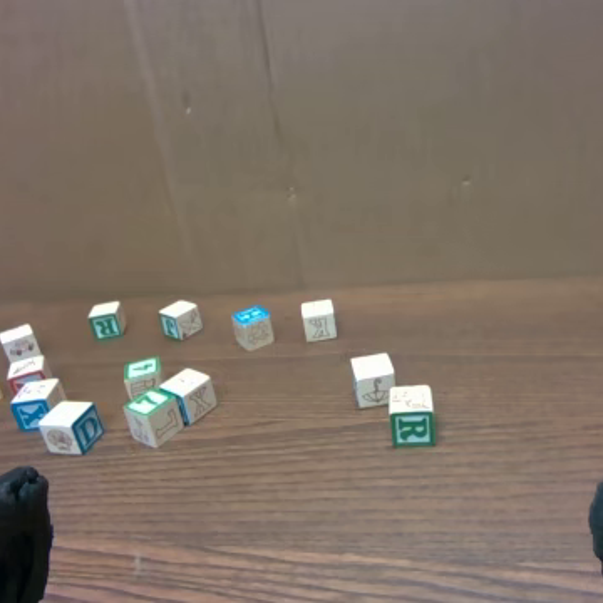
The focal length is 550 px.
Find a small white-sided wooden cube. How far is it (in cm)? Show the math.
Position in the image: (374, 369)
Edge pixels: (370, 355), (377, 404)
Apparent span = √((377 - 370)² + (404 - 355)²) = 49 px
Actual span ≈ 3.9 cm
Distance = focal length · actual span / apparent span = 550 · 3.9 / 49 = 43.8 cm
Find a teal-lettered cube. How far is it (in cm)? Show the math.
Position in the image: (411, 399)
Edge pixels: (410, 388), (414, 446)
Apparent span = √((414 - 410)² + (446 - 388)²) = 58 px
Actual span ≈ 4.0 cm
Distance = focal length · actual span / apparent span = 550 · 4.0 / 58 = 37.9 cm
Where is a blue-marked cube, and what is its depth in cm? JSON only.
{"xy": [39, 396], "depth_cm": 45.1}
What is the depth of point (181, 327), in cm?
57.1
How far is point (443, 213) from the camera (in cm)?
59.8
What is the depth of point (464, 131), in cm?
55.8
